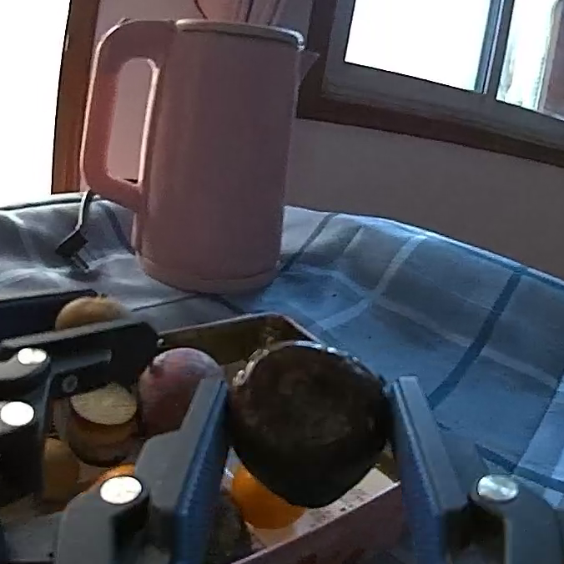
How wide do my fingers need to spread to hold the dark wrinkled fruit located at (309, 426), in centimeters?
3.7 cm.
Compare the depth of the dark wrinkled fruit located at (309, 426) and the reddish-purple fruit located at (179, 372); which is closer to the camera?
The dark wrinkled fruit.
